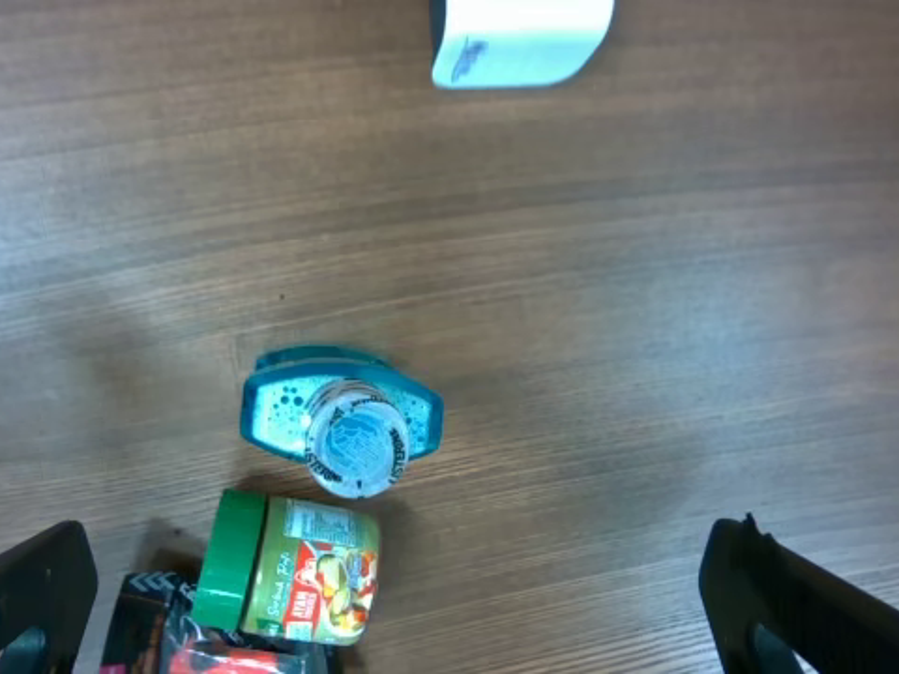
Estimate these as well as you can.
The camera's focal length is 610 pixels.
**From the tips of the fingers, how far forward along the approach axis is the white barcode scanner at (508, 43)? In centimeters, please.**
27cm.

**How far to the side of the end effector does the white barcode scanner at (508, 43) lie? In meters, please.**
Right by 0.06m.

